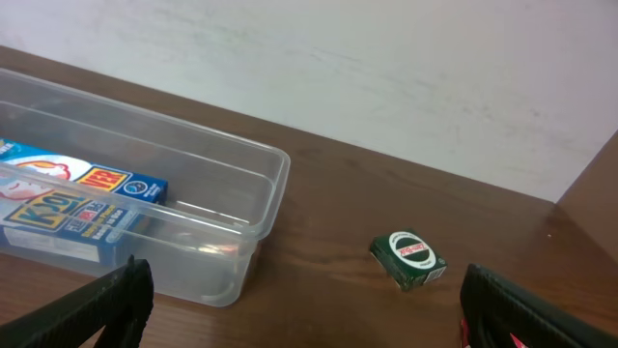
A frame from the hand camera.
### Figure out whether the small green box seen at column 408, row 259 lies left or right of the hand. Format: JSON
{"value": "right"}

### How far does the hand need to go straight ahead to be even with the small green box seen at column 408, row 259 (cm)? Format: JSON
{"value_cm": 19.9}

